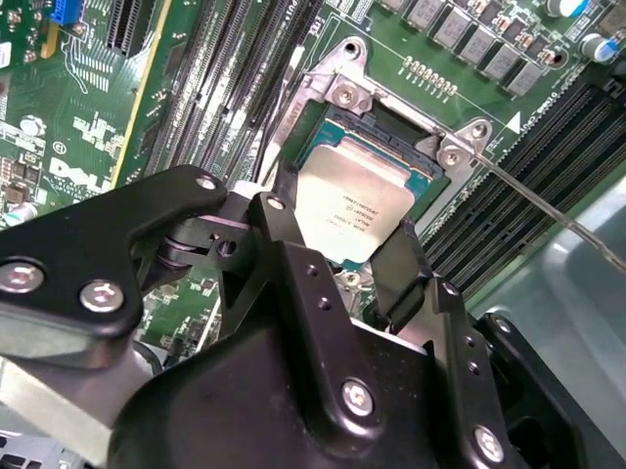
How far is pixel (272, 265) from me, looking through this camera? approximately 87 mm
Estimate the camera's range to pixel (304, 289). approximately 78 mm
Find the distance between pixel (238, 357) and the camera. approximately 65 mm
